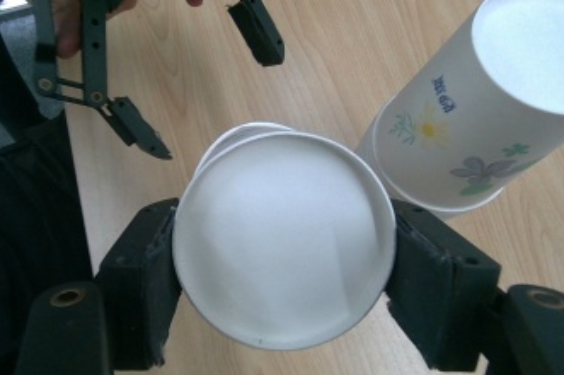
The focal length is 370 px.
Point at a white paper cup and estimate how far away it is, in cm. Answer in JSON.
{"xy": [506, 92], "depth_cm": 11.4}
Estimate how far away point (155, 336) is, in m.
0.077
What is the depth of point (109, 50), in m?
0.337
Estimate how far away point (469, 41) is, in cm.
12.0
